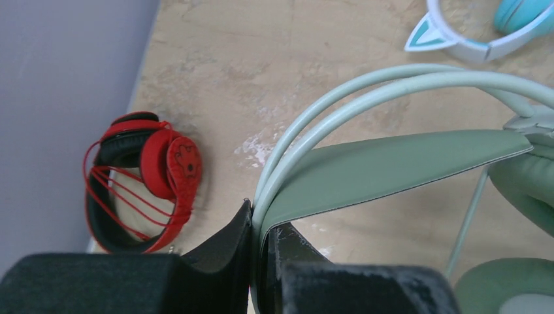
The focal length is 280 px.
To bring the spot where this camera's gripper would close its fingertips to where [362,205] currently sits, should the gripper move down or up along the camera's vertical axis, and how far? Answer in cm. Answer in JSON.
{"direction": "down", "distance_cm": 3.0}

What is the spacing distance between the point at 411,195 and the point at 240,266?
0.28 metres

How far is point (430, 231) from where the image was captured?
31.2cm

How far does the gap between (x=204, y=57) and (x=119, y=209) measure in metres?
0.26

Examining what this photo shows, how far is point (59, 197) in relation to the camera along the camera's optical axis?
0.40 metres

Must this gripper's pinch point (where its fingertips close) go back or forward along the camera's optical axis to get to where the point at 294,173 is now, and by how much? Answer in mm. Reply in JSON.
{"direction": "back", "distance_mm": 32}

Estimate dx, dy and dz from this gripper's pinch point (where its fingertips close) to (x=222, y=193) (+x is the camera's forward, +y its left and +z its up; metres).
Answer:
(0.228, 0.071, -0.021)

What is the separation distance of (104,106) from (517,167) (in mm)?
499

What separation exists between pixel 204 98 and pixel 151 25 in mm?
172

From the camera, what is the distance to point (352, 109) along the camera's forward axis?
103mm

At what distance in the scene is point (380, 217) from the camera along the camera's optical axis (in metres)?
0.33

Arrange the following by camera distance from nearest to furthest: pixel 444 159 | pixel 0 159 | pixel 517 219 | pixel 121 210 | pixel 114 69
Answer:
pixel 444 159, pixel 517 219, pixel 0 159, pixel 121 210, pixel 114 69

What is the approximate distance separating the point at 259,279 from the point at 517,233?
32.0 centimetres

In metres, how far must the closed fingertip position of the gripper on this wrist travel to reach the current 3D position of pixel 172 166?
0.21

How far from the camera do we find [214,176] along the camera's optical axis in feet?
1.25

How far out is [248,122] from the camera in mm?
383

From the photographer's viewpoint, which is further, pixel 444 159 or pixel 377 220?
pixel 377 220

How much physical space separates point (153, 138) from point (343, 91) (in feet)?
0.89

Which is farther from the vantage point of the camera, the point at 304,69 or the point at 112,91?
the point at 112,91

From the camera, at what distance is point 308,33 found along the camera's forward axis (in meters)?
0.38

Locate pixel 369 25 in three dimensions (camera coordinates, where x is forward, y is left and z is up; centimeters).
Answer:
(36.3, -11.5, 17.4)

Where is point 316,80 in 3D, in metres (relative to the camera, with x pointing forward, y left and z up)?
(0.369, -0.046, 0.103)

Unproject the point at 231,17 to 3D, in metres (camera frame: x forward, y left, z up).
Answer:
(0.415, 0.074, 0.210)

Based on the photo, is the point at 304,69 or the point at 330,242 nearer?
the point at 330,242

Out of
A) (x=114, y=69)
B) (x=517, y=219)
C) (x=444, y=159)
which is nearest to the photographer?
(x=444, y=159)

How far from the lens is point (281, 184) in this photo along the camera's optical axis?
11.0 cm

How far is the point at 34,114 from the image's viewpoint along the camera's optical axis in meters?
0.35
